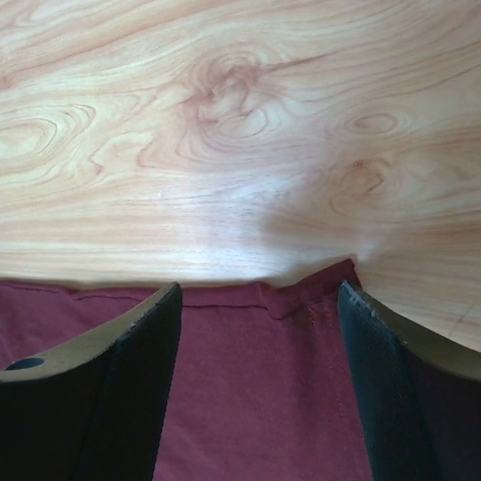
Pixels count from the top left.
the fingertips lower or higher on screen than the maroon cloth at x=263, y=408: higher
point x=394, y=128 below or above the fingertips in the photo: above
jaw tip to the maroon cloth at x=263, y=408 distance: 8.5 cm
